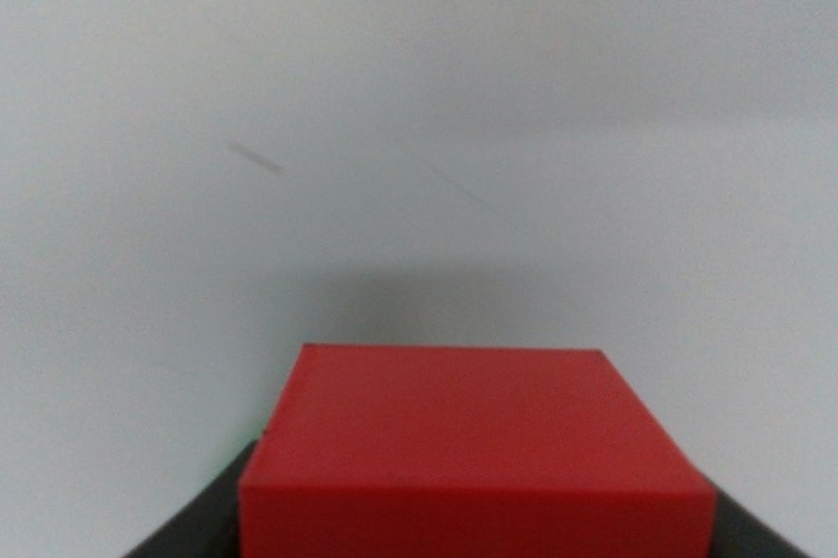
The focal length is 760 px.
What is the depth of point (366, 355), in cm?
12.9
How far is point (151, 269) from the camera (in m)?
0.20
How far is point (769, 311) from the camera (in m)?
0.21
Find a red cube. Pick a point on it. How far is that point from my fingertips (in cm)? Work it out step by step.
Where the fingertips would meet: at (445, 514), depth ≈ 11.9 cm
Red cube: at (474, 474), depth ≈ 8.5 cm
Ahead = object depth − fingertip depth = 8.5 − 11.9 = -3.4 cm
Right of the fingertips ≈ 0.1 cm
Down from the fingertips ≈ -1.4 cm
Distance = √(ahead² + right² + down²) = √((-3.4)² + 0.1² + (-1.4)²) = 3.7 cm
